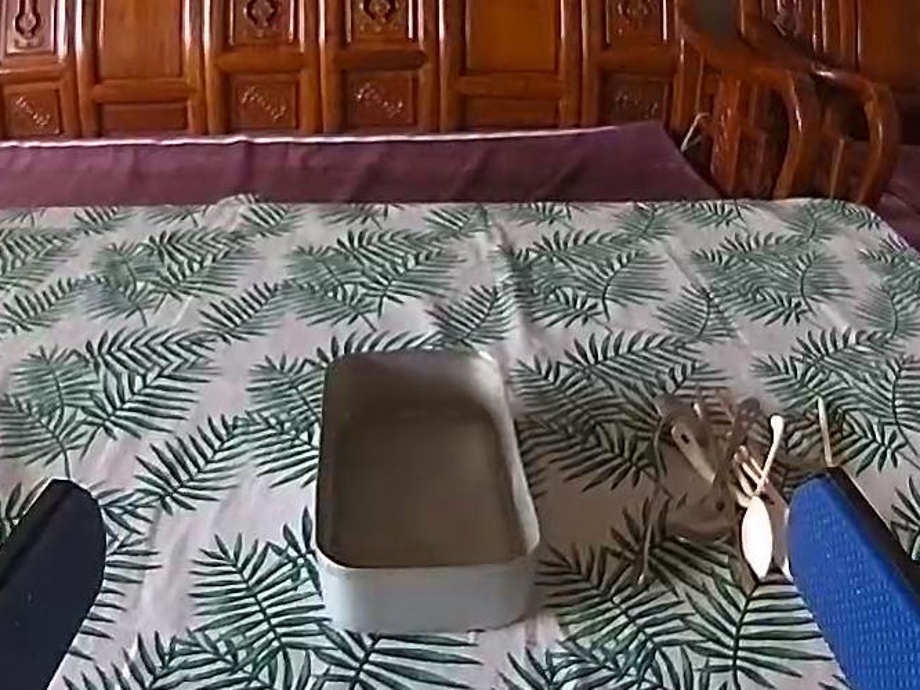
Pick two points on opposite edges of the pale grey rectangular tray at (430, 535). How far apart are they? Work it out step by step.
True size ≈ 13.7 cm
Opposite edges: (317, 496), (527, 487)
Size in pixels = √((527 - 317)² + (496 - 487)²) = 210 px
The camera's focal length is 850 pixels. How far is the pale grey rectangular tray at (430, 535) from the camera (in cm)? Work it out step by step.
Distance = focal length × true size / size in pixels = 850 × 13.7 / 210 = 55.5 cm
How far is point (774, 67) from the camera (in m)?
1.122
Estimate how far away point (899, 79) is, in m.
1.592
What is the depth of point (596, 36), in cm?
156.7
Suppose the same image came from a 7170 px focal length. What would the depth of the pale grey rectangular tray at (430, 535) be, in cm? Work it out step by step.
Distance = focal length × true size / size in pixels = 7170 × 13.7 / 210 = 467.8 cm
